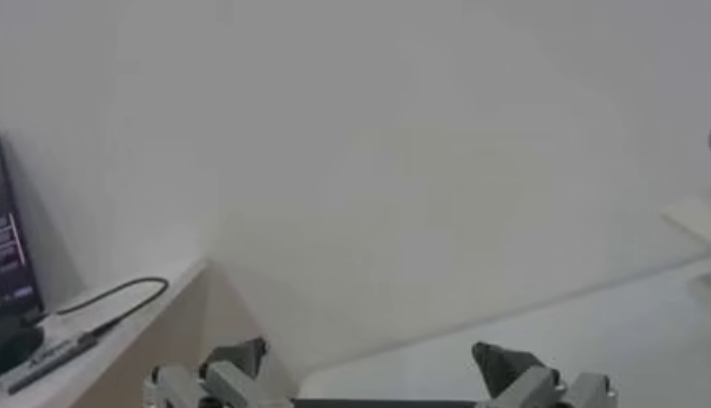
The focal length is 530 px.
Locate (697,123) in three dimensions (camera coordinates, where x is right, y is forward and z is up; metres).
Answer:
(0.391, 0.611, 0.091)

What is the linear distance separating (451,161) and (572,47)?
7.28 inches

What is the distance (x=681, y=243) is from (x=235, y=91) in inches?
22.54

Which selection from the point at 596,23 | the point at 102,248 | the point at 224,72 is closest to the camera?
the point at 596,23

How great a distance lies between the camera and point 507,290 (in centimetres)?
67.7

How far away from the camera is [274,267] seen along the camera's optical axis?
2.313 feet

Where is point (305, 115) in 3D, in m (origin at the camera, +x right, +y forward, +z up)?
(-0.062, 0.655, 0.107)

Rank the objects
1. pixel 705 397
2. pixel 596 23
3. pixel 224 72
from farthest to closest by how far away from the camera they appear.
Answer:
pixel 224 72 → pixel 596 23 → pixel 705 397

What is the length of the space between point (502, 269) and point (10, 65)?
26.74 inches

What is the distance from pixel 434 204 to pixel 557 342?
212mm

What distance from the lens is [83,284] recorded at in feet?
2.43

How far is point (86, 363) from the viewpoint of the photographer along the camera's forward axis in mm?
431

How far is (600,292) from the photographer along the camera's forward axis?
0.65 metres

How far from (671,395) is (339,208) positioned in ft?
1.32

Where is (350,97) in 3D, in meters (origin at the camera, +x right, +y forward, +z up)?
(-0.006, 0.645, 0.127)

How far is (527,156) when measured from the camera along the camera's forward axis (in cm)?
63.9

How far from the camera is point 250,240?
0.70m

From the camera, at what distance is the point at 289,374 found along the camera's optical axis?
73.9cm

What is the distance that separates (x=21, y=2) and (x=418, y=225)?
22.26 inches

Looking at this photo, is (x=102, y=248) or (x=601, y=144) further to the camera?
(x=102, y=248)

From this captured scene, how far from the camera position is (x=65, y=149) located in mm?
697

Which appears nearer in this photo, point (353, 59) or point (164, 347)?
point (353, 59)

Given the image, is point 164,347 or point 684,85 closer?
point 684,85
